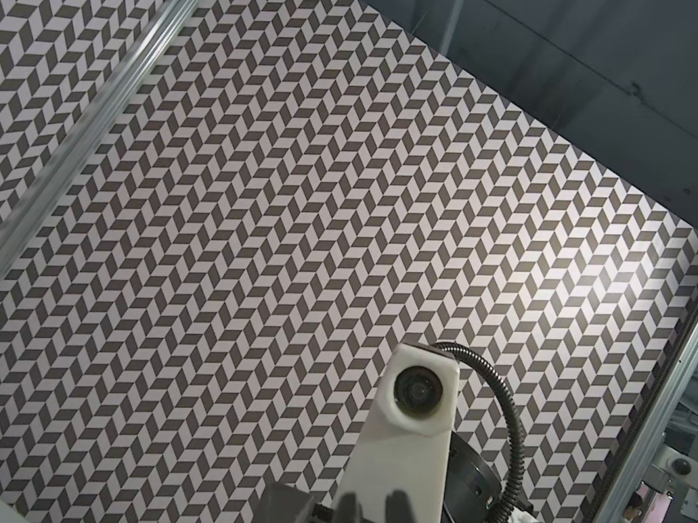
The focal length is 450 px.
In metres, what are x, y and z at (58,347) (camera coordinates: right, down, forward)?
(-0.462, 0.131, 0.736)

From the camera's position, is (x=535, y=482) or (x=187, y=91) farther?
(x=187, y=91)

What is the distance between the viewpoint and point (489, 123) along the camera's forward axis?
78.6 centimetres

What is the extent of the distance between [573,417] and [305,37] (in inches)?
29.40

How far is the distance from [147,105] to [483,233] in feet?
1.979

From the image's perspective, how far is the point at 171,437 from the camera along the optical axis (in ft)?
2.382

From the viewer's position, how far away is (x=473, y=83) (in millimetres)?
794

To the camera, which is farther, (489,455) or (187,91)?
(187,91)

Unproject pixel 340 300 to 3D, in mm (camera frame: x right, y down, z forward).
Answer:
(-11, 63, 750)

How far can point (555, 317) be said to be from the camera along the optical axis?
75.2cm

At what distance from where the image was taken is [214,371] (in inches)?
29.04

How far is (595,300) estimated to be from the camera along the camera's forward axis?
75.6 cm

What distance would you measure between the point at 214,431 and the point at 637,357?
701 millimetres

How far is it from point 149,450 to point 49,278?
0.306 m

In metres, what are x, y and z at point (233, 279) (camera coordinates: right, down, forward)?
(-0.187, 0.030, 0.752)

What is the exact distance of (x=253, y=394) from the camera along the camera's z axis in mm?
735

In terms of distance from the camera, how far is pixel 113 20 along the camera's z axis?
2.265ft

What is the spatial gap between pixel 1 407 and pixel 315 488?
1.663 ft

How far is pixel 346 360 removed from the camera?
29.19 inches

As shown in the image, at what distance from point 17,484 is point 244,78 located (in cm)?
70.6
